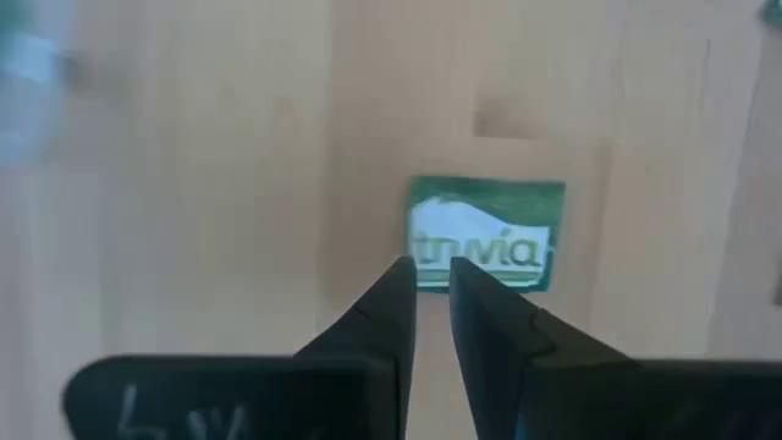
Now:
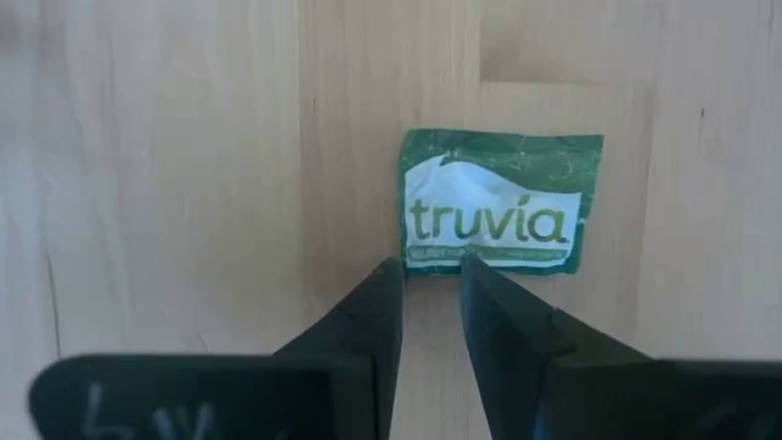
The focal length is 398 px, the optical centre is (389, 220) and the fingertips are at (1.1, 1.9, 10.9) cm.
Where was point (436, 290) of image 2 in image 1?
[435, 304]
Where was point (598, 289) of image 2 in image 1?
[566, 302]
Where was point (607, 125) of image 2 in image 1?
[572, 173]
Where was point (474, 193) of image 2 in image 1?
[466, 227]
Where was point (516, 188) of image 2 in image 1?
[499, 223]
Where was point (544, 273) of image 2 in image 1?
[522, 291]
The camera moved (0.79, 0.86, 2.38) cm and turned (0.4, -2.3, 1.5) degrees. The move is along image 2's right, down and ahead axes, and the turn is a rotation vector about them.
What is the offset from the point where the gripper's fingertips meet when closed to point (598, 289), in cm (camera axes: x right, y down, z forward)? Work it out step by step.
Match in image 1: (566, 302)
Lens distortion: small
Corrected for the turn = (566, 302) rotated by (-0.4, 2.3, -1.5) degrees = (588, 302)
Parallax in y = 302 - 289 = 13 px
Pixels from centre = 302 - 220 = 82 px
Depth = (focal length * move down - pixels from centre * move ahead) / parallax = (398 * 0.86 - 82 * 2.38) / 13 = (342.28 - 195.16) / 13 = 147.12 / 13 = 11.3 cm
Right of the camera = (x - centre x) * depth / focal length = (598 - 389) * 11.3 / 398 = 5.9 cm
Down from the camera = (y - centre y) * depth / focal length = (289 - 220) * 11.3 / 398 = 2.0 cm
Offset = (right, down, depth) - fingertips = (5.9, 2.0, 11.3) - (1.1, 1.9, 10.9) = (4.8, 0.1, 0.4) cm
Would closing now pinch that exact spot? maybe
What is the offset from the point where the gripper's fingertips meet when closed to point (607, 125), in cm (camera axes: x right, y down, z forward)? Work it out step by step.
Match in image 1: (572, 173)
Lens distortion: small
Corrected for the turn = (572, 173) rotated by (-0.4, 2.3, -1.5) degrees = (590, 170)
Parallax in y = 170 - 125 = 45 px
Pixels from centre = 170 - 220 = -50 px
Depth = (focal length * move down - pixels from centre * move ahead) / parallax = (398 * 0.86 - (-50) * 2.38) / 45 = (342.28 - (-119)) / 45 = 461.28 / 45 = 10.3 cm
Right of the camera = (x - centre x) * depth / focal length = (607 - 389) * 10.3 / 398 = 5.6 cm
Down from the camera = (y - centre y) * depth / focal length = (125 - 220) * 10.3 / 398 = -2.5 cm
Offset = (right, down, depth) - fingertips = (5.6, -2.5, 10.3) - (1.1, 1.9, 10.9) = (4.5, -4.4, -0.6) cm
Would closing now pinch that exact spot? no
